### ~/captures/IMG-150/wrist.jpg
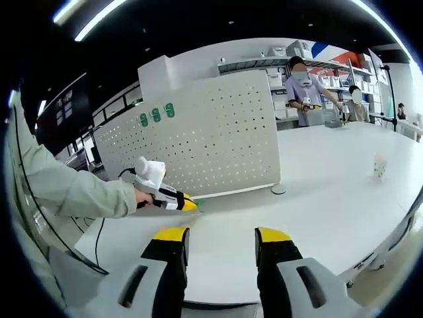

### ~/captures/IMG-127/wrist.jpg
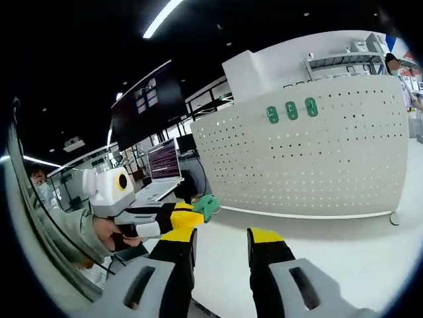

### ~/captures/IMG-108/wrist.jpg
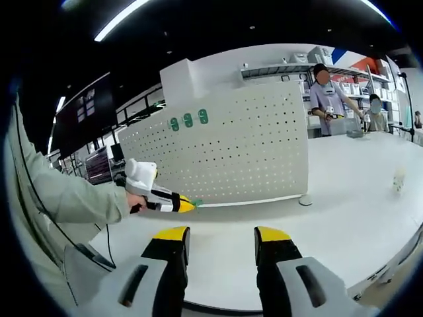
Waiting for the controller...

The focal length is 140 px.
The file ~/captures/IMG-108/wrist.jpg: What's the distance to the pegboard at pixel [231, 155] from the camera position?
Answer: 16.6 inches from the camera.
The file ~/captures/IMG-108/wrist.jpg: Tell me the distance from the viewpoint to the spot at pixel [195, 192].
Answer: It's about 19.7 inches away.
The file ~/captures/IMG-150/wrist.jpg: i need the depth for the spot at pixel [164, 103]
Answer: About 14.6 inches from the camera.
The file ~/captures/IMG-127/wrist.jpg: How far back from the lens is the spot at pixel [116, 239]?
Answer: Close to 6.1 inches.
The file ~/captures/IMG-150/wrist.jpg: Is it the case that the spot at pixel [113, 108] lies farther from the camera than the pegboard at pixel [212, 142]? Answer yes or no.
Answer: yes
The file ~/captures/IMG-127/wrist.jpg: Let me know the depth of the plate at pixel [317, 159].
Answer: Depth: 11.1 inches.
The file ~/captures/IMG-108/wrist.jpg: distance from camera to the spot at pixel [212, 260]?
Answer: Approximately 10.8 inches.
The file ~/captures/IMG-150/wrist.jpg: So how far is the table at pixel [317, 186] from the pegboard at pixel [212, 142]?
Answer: My estimate is 14.7 inches.
